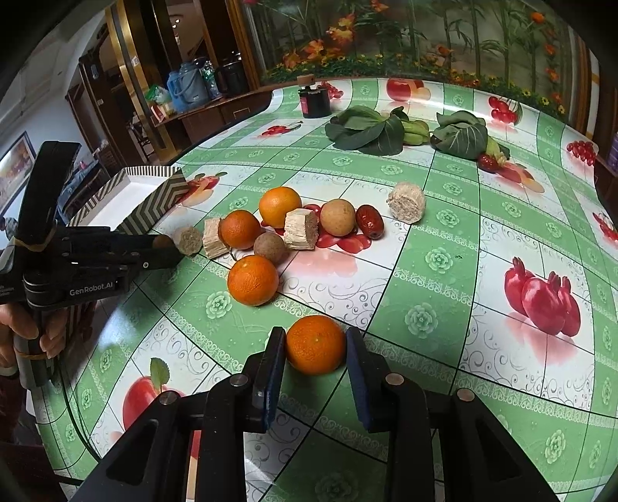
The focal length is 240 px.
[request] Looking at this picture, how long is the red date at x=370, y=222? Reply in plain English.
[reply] About 26 millimetres, I think.
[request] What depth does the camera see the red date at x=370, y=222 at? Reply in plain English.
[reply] Looks like 158 millimetres.
